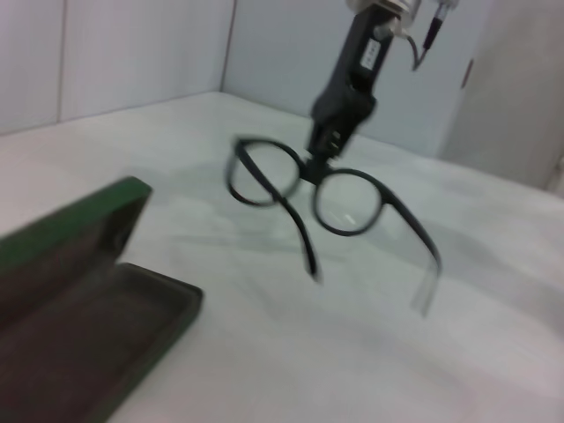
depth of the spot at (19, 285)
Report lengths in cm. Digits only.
26.1

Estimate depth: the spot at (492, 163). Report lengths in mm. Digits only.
1604

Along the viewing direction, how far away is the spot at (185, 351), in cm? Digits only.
31.6

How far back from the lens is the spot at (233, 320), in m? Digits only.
0.352

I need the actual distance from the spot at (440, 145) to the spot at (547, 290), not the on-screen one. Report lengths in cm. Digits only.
38.3

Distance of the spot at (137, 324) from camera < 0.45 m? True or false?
True

